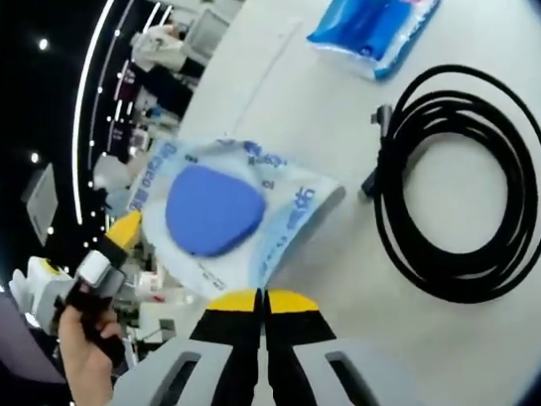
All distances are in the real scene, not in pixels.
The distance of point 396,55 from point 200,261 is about 21.9 centimetres.
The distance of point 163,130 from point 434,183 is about 398.2 centimetres.
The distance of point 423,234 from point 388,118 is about 7.1 centimetres.
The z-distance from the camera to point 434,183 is 9.3 centimetres.
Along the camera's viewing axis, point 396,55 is 10.6 centimetres out.
